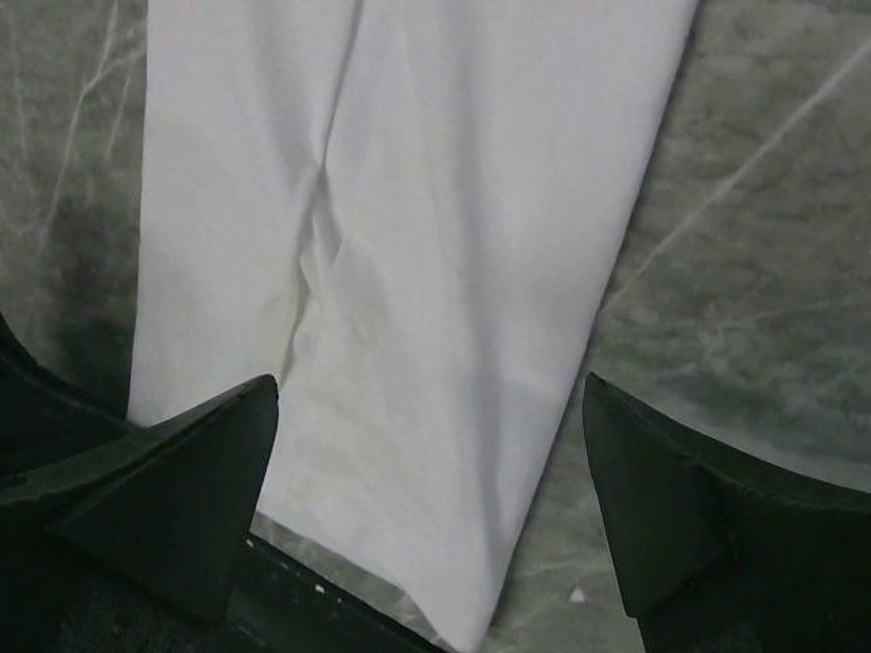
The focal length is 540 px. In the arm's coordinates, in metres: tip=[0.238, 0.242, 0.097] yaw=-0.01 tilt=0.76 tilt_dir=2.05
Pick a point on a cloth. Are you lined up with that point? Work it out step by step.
Cloth: at (391, 184)
Going straight down, the gripper lands at: (517, 327)
Offset right in the picture: about -0.058 m
Offset up in the picture: about 0.059 m
Picture right, in the arm's axes = (cos(yaw), sin(yaw)) = (cos(-0.01), sin(-0.01)) = (1.000, -0.010)
Picture up, in the arm's axes = (-sin(yaw), cos(yaw)) = (0.010, 1.000)
Move = offset right * picture right + offset up * picture up = -0.058 * (1.000, -0.010) + 0.059 * (0.010, 1.000) = (-0.057, 0.060) m
New position = tip + move = (0.238, 0.242) + (-0.057, 0.060) = (0.181, 0.302) m
Distance to move = sqrt((-0.057)^2 + 0.060^2) = 0.083 m
Lined up (within 0.02 m)? 0.083 >= 0.02, so no
